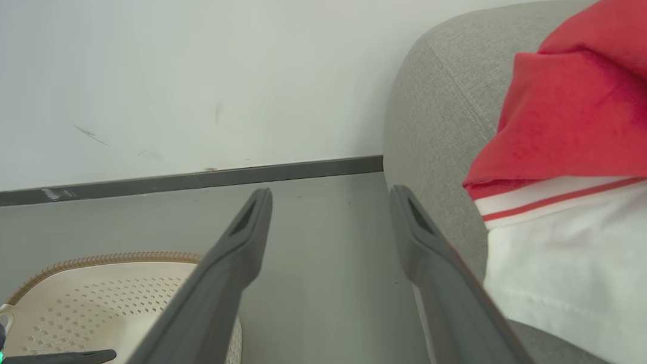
The straight-line distance between the floor at (320, 240) and the spot at pixel (457, 184) is 348 mm.
Along the camera's viewing axis, the spot at pixel (100, 92) is 472 mm out.
Looking at the spot at pixel (469, 143) and the spot at pixel (208, 87), the camera sits closer to the spot at pixel (469, 143).
In this photo, of the spot at pixel (626, 129) and the spot at pixel (242, 117), the more distant one is the spot at pixel (242, 117).
The z-distance from the camera to the floor at (320, 240) is 541 mm.
Subtracting the depth of the spot at pixel (457, 184) from that of the spot at pixel (225, 136) gives 329 mm.
The spot at pixel (469, 143) and the spot at pixel (208, 87) sit about 407 mm from each other.
